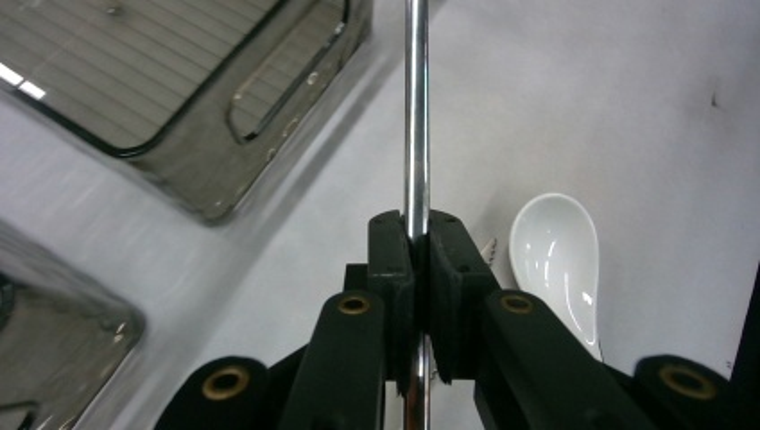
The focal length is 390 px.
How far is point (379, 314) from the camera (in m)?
0.07
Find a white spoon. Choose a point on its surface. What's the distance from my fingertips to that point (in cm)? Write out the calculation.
Where the fingertips would meet: pixel (415, 237), depth ≈ 11.2 cm
White spoon: pixel (552, 237), depth ≈ 17.7 cm
Ahead = object depth − fingertip depth = 17.7 − 11.2 = 6.5 cm
Right of the fingertips ≈ 6.9 cm
Down from the fingertips ≈ 0.4 cm
Distance = √(ahead² + right² + down²) = √(6.5² + 6.9² + 0.4²) = 9.5 cm
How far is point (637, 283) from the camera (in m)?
0.19
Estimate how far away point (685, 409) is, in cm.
5.1
